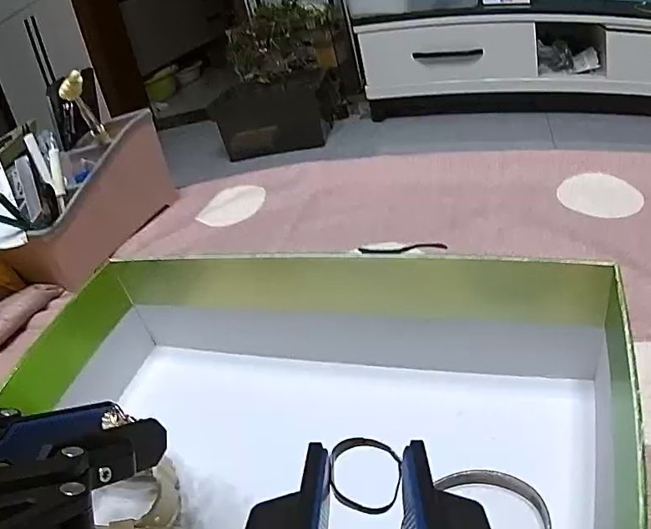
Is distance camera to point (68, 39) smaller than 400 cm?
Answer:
yes
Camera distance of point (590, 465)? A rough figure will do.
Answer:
19 cm
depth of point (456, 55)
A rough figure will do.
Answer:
159 cm
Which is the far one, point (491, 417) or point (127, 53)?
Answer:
point (127, 53)
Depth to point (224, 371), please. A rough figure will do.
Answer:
29 cm
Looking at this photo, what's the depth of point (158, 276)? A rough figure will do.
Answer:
28 cm
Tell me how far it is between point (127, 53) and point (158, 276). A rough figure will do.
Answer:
270 cm
